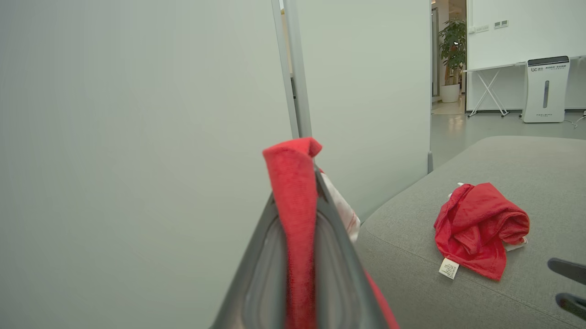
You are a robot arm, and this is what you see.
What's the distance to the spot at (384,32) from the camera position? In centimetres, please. ~89.4 cm.
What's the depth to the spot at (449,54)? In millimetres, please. ~3958 mm.
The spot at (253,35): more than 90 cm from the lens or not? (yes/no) No.
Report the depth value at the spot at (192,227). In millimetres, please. ~549 mm.
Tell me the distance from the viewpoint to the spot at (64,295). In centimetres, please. ~40.5 cm.
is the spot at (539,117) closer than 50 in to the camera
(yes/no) No.
